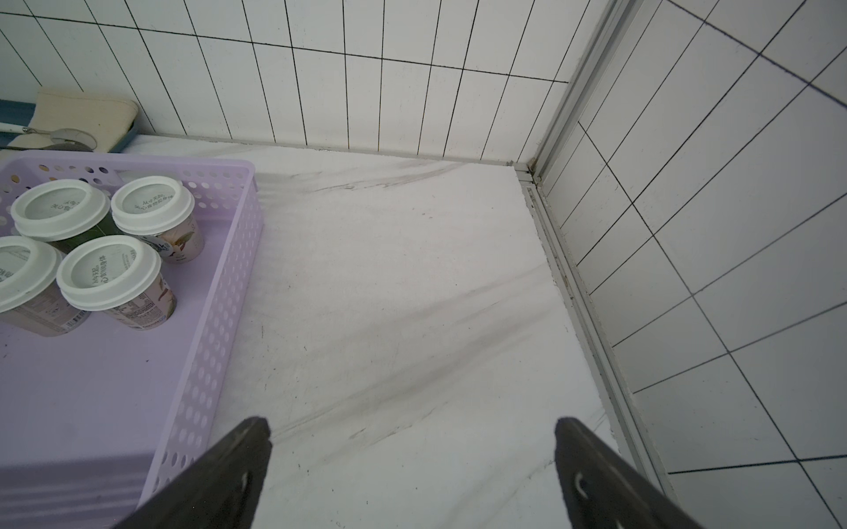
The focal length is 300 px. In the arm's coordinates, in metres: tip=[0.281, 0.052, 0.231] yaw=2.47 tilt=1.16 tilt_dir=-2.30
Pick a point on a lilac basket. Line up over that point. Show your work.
Lilac basket: at (110, 393)
Going straight down, the gripper lands at: (381, 494)
Error right in the image ≈ -0.257 m
Error up in the image ≈ 0.066 m
Image right, in the arm's axes = (cos(yaw), sin(yaw)) = (cos(2.47), sin(2.47)) = (-0.783, 0.622)
Image up, in the arm's axes = (-sin(yaw), cos(yaw)) = (-0.622, -0.783)
Move = error right × image right + error up × image up = -0.257 × (-0.783, 0.622) + 0.066 × (-0.622, -0.783) = (0.160, -0.212) m
Target = tip + move = (0.281, 0.052) + (0.160, -0.212) = (0.441, -0.160) m
Distance to move = √(0.160² + (-0.212)²) = 0.266 m
Lined up before the move (within 0.02 m)? 0.266 ≥ 0.02, so no
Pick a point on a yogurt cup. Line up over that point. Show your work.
Yogurt cup: at (110, 280)
Going straight down, the gripper lands at: (381, 494)
Error right in the image ≈ -0.257 m
Error up in the image ≈ 0.137 m
Image right, in the arm's axes = (cos(yaw), sin(yaw)) = (cos(2.47), sin(2.47)) = (-0.783, 0.622)
Image up, in the arm's axes = (-sin(yaw), cos(yaw)) = (-0.622, -0.783)
Move = error right × image right + error up × image up = -0.257 × (-0.783, 0.622) + 0.137 × (-0.622, -0.783) = (0.116, -0.267) m
Target = tip + move = (0.281, 0.052) + (0.116, -0.267) = (0.397, -0.215) m
Distance to move = √(0.116² + (-0.267)²) = 0.291 m
Lined up before the move (within 0.02 m)? 0.291 ≥ 0.02, so no
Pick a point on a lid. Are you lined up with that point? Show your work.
Lid: at (151, 204)
Going straight down, the gripper lands at: (381, 494)
Error right in the image ≈ -0.268 m
Error up in the image ≈ 0.226 m
Image right, in the arm's axes = (cos(yaw), sin(yaw)) = (cos(2.47), sin(2.47)) = (-0.783, 0.622)
Image up, in the arm's axes = (-sin(yaw), cos(yaw)) = (-0.622, -0.783)
Move = error right × image right + error up × image up = -0.268 × (-0.783, 0.622) + 0.226 × (-0.622, -0.783) = (0.069, -0.344) m
Target = tip + move = (0.281, 0.052) + (0.069, -0.344) = (0.350, -0.292) m
Distance to move = √(0.069² + (-0.344)²) = 0.351 m
Lined up (within 0.02 m)? 0.351 ≥ 0.02, so no
